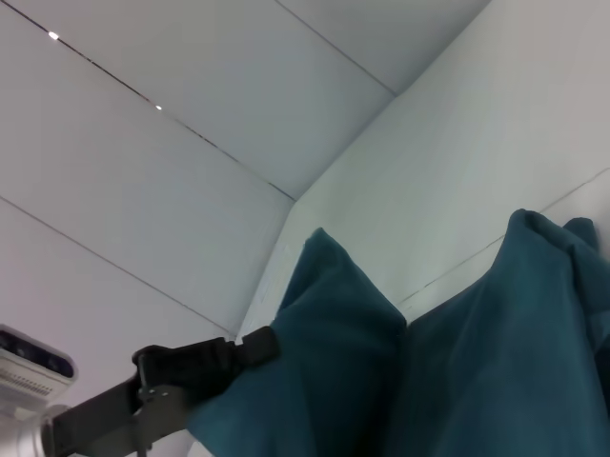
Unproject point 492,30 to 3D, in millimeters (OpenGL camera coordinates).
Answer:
(266, 294, -851)

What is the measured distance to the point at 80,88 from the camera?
117.9 centimetres

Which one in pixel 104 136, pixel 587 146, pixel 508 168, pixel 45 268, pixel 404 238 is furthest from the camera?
pixel 104 136

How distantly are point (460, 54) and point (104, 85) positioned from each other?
2.395 feet

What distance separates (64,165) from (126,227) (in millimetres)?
162

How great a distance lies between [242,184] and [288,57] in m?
0.326

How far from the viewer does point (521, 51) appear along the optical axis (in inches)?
27.62

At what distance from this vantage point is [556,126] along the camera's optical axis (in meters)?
0.525

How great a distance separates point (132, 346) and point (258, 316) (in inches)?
8.93

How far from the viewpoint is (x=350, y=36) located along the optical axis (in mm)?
1037

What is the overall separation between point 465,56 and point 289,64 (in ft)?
1.152

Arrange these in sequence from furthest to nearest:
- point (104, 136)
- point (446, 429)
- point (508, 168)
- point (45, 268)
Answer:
1. point (104, 136)
2. point (45, 268)
3. point (508, 168)
4. point (446, 429)

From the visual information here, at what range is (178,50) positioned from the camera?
3.693 ft

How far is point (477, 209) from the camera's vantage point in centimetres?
56.1

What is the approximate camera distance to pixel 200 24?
107.6cm

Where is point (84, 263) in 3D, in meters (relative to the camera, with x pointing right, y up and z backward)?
(-0.403, -0.057, -1.036)

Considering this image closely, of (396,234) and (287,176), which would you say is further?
(287,176)

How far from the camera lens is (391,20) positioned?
1.003m

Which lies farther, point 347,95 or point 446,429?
point 347,95

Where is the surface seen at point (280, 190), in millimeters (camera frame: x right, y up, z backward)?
(-69, 94, -1339)

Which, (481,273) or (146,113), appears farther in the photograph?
(146,113)

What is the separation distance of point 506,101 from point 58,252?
77.9cm

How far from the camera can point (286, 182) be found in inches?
51.81
